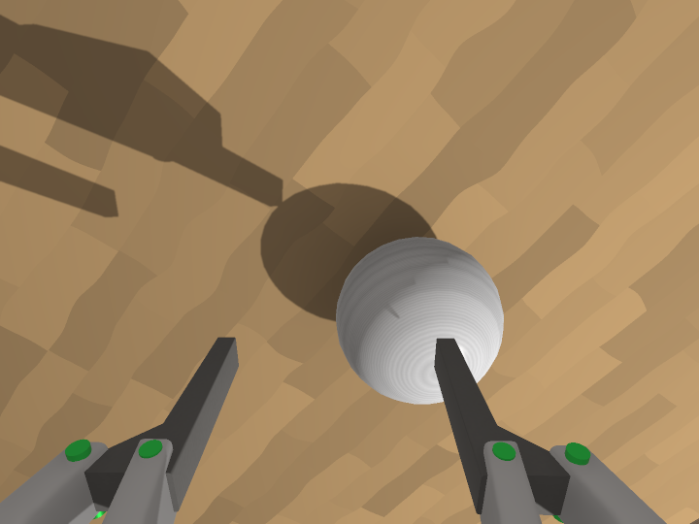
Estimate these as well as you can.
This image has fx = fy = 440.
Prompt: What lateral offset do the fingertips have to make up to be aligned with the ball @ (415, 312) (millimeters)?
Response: 27 mm to the right

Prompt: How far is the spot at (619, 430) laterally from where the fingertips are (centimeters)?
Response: 17.8 cm to the right

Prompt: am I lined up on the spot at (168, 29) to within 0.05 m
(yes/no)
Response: no

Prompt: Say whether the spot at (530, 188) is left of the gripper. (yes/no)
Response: no

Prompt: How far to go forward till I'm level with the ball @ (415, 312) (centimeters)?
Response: 1.7 cm

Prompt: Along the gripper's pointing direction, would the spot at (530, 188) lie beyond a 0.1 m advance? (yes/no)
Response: no

